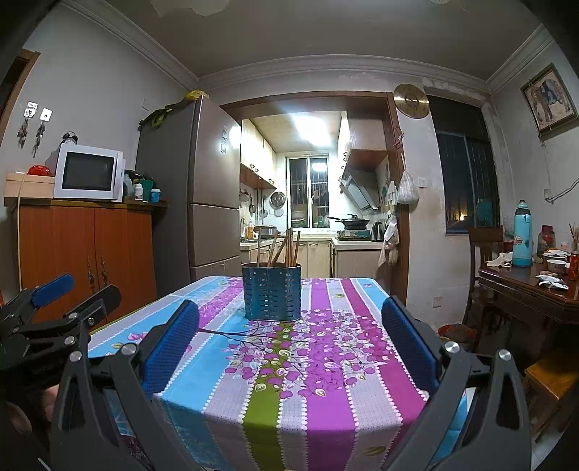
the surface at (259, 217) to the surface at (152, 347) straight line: 386 cm
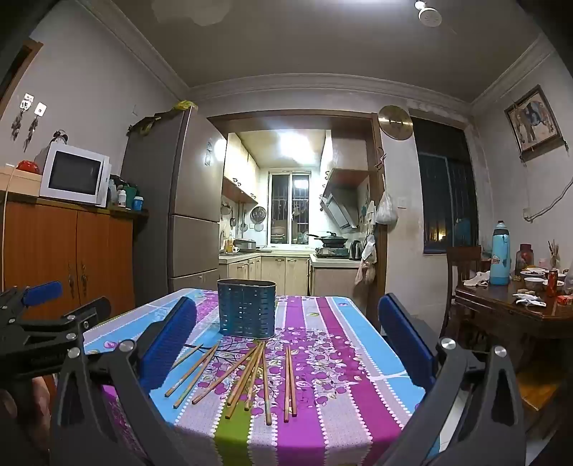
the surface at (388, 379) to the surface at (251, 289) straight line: 36 cm
